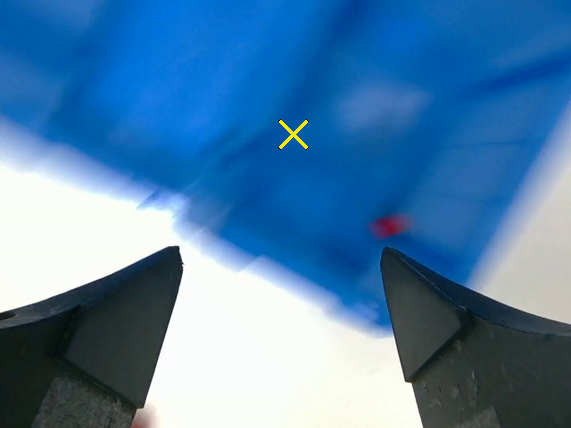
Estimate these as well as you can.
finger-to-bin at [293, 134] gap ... 15 centimetres
